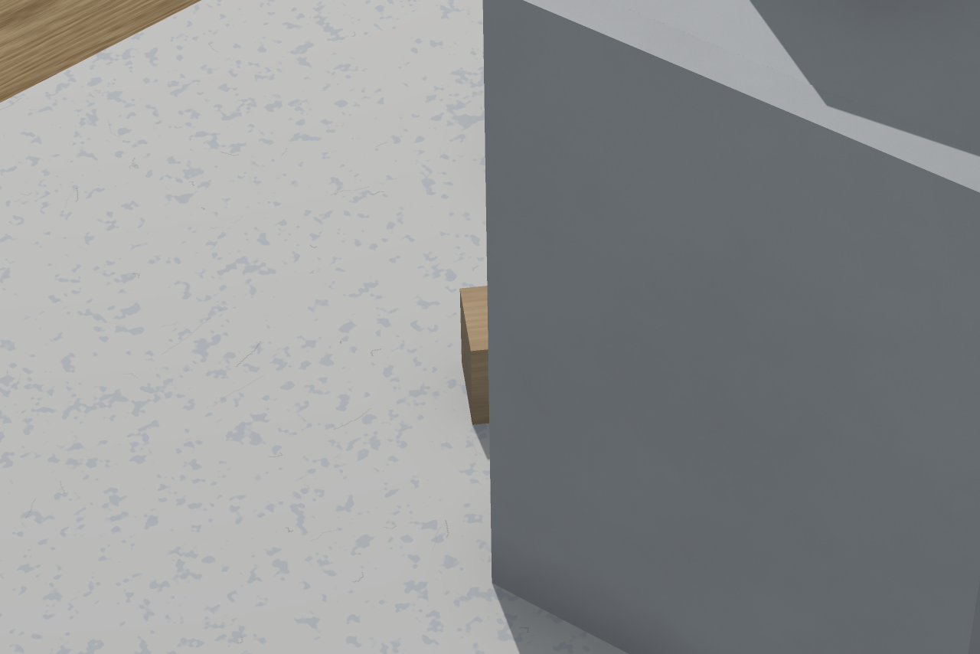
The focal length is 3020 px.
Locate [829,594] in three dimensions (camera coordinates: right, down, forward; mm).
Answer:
(126, 99, 1116)

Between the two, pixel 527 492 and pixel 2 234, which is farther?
pixel 2 234

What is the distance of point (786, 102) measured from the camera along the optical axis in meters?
0.977

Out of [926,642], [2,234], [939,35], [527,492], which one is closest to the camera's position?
[939,35]

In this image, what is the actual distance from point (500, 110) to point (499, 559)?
243mm

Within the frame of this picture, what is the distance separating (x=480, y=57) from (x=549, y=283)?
40.0 centimetres

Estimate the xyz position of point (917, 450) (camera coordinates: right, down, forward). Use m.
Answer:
(0.147, 0.043, 1.038)

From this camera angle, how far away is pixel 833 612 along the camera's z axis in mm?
1121

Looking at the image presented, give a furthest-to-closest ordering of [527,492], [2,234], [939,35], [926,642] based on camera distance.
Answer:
[2,234] → [527,492] → [926,642] → [939,35]

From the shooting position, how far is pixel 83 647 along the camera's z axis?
4.010 ft

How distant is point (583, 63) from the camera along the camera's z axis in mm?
1017

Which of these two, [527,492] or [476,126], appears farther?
[476,126]

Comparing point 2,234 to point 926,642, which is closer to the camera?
point 926,642

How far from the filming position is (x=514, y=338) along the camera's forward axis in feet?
3.718

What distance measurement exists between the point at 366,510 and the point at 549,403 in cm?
15.6

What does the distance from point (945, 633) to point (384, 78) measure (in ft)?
1.628

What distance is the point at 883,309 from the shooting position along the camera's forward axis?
39.54 inches

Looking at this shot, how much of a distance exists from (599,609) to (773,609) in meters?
0.093

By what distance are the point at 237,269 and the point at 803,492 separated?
0.378m

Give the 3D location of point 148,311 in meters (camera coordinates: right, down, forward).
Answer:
(-0.154, -0.007, 1.359)

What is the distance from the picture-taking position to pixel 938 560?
1067 mm

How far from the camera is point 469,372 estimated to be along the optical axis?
4.242ft

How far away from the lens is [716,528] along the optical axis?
3.713ft
